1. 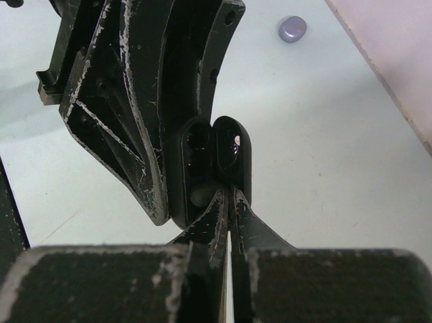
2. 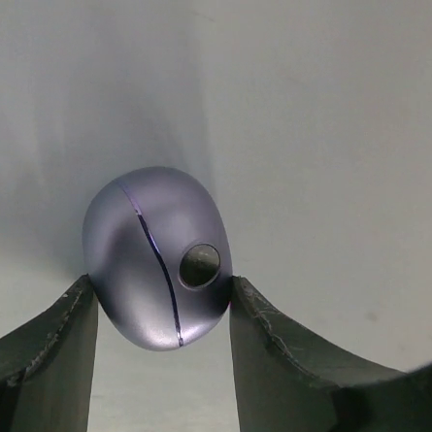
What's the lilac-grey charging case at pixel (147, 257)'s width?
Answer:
4.4 centimetres.
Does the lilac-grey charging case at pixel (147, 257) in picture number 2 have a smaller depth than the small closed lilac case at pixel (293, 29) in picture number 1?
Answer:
Yep.
